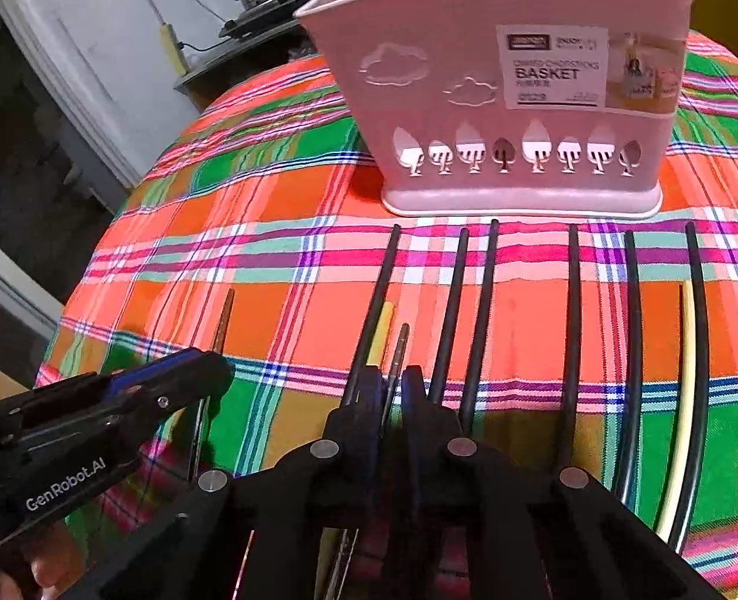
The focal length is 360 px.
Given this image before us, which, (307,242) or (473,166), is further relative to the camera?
(307,242)

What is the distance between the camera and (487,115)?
0.383ft

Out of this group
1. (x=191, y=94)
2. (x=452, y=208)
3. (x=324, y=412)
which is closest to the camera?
(x=324, y=412)

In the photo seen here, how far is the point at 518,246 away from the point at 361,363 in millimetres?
79

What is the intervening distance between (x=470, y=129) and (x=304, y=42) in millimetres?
1209

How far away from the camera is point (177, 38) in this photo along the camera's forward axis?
0.973m

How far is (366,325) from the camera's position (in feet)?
0.480

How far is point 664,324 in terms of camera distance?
98 millimetres

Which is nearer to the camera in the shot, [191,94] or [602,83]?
[602,83]

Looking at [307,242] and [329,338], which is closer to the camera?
[329,338]

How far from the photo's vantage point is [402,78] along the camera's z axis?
0.370 ft

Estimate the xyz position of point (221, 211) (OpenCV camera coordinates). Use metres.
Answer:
(-0.105, -0.061, 0.233)

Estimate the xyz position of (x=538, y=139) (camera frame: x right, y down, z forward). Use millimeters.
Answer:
(65, -62, 119)

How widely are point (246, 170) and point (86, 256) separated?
2.512 m

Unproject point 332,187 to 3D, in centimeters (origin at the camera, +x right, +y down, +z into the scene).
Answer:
(-2.1, -6.4, 20.0)

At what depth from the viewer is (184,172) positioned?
1.012ft

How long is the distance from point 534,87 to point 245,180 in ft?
0.668

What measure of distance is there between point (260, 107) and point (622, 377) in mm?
394

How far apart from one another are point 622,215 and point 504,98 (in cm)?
7.5

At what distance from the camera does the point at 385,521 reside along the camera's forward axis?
10.4 cm

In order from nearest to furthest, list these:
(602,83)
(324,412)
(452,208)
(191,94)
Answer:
(602,83)
(324,412)
(452,208)
(191,94)

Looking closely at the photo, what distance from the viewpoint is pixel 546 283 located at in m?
0.126

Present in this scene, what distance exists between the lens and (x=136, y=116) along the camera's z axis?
931mm
